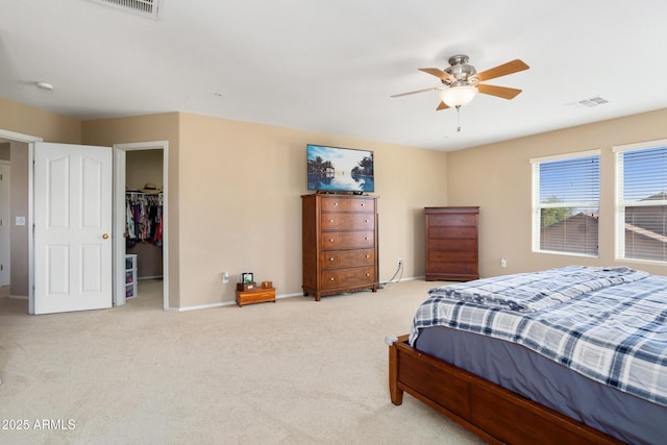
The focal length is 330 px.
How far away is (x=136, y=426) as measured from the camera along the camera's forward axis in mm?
1826

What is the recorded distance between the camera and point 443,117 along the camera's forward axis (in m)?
4.27

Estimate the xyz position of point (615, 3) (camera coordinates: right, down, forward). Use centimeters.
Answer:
(173, -134, 203)

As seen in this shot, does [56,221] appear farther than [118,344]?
Yes

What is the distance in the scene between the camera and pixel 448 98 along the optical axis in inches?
104

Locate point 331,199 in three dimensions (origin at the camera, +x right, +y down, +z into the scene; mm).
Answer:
(-22, -321, 4641)

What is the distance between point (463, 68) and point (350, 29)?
100 centimetres

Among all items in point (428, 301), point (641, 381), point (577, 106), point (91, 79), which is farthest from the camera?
point (577, 106)

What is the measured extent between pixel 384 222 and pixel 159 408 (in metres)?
4.38

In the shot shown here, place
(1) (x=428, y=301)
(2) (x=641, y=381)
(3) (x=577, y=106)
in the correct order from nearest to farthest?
(2) (x=641, y=381)
(1) (x=428, y=301)
(3) (x=577, y=106)

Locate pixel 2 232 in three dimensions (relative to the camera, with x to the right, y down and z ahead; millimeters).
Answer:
(-5379, 169, 5383)

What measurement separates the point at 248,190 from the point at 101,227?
1.86 metres

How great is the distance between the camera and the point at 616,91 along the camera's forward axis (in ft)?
11.0

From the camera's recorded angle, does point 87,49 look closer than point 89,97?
Yes

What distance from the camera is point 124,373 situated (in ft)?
8.01

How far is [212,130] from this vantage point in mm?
4273

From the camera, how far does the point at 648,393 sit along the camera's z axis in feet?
3.63

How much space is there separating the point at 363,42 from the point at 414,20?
41cm

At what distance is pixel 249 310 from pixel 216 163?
1.93 meters

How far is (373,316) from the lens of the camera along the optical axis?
3.80m

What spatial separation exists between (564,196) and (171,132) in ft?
18.2

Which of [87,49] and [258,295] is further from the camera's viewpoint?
[258,295]

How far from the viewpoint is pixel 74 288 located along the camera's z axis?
13.2ft
